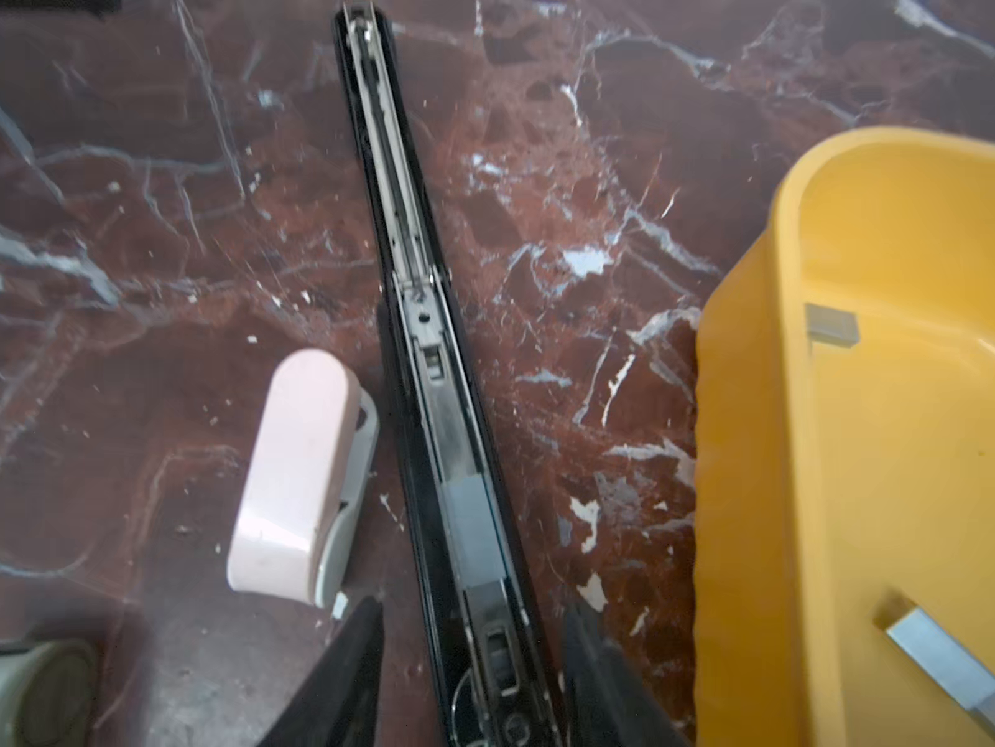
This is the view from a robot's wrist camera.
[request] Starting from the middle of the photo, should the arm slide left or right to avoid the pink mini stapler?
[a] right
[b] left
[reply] [a]
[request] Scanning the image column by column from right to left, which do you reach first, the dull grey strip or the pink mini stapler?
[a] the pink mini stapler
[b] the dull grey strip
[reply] [b]
